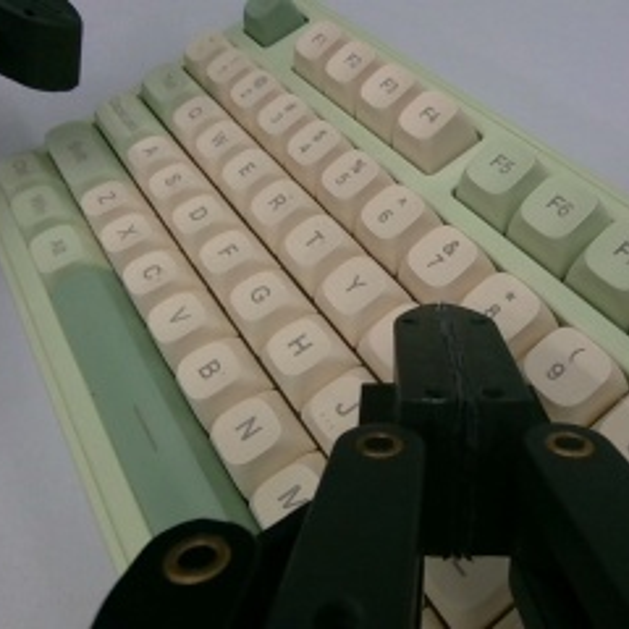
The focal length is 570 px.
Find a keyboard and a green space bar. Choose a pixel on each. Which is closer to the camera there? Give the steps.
Keyboard: pixel (284, 195), depth ≈ 15.4 cm
Green space bar: pixel (179, 480), depth ≈ 11.6 cm
Comparison: 11.6 < 15.4
Answer: green space bar
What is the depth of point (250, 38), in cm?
21.0
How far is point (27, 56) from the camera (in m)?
0.154
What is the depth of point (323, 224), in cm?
14.5
